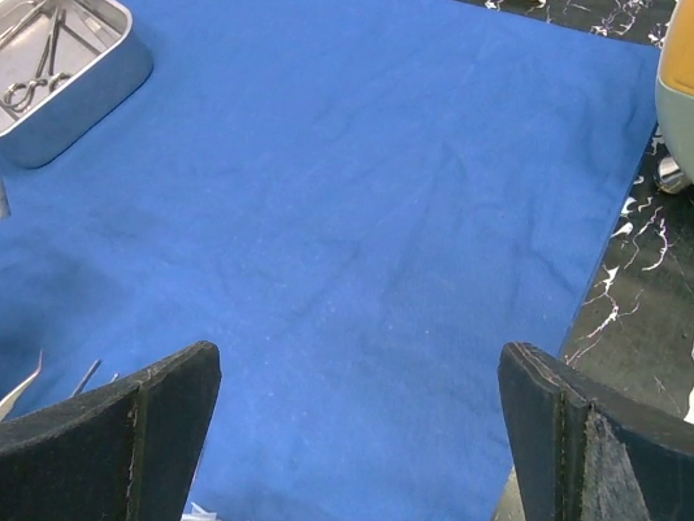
The arm's lateral step to align the jaws with the shiny rectangular steel tray at pixel (27, 116) is 25 cm to the left.
Ignoring sideways offset, the shiny rectangular steel tray at pixel (27, 116) is ahead of the fingertips along the tool axis by 26 cm.
